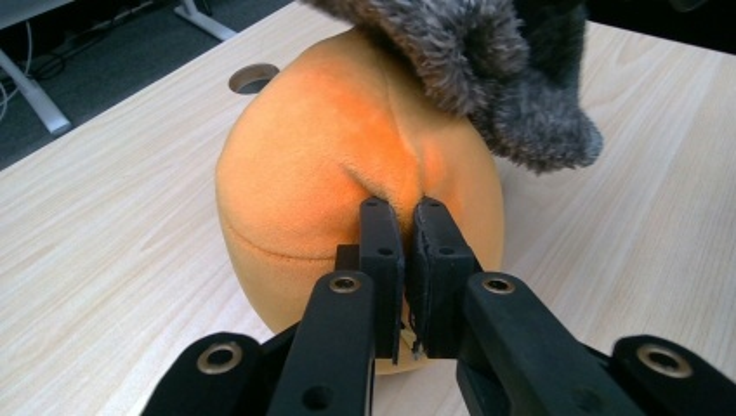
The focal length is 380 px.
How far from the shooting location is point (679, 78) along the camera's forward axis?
0.31 metres

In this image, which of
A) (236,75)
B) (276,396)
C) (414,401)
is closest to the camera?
(276,396)

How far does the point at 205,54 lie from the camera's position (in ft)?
1.28

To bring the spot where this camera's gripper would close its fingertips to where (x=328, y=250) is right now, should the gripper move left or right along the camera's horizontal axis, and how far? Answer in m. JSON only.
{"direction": "left", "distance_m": 0.021}

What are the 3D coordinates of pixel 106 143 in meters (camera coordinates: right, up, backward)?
(-0.221, 0.055, -0.316)

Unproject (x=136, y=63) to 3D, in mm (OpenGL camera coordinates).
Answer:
(-970, 608, -1563)

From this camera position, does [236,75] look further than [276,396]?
Yes

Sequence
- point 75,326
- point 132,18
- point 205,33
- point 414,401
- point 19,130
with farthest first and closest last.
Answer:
point 132,18 > point 205,33 > point 19,130 > point 75,326 > point 414,401

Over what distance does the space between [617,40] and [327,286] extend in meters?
0.40

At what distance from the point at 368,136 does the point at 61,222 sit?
0.27 m

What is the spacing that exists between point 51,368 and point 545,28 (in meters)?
0.29

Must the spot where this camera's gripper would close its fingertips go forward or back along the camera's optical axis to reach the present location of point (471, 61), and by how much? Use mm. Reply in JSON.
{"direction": "forward", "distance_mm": 20}

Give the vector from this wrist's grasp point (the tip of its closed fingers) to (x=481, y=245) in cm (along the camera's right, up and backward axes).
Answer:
(3.3, -0.6, -2.8)

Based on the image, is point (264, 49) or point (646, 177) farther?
point (264, 49)

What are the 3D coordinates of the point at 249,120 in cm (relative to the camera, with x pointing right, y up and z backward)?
(-3.9, 2.9, -12.3)

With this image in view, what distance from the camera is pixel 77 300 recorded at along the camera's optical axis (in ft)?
0.75

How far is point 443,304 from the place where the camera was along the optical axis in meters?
0.08

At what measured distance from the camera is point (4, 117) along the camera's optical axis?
1.37 meters

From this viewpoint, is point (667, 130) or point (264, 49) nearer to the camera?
point (667, 130)

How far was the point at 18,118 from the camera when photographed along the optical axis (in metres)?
1.36

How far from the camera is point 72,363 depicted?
20.4cm

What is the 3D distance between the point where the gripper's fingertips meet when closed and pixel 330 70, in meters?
0.06

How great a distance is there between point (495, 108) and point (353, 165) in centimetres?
6.8

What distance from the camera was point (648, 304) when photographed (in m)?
0.20

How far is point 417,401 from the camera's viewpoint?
0.587 ft

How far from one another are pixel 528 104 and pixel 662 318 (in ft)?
0.47

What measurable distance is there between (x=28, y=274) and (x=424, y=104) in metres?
0.28
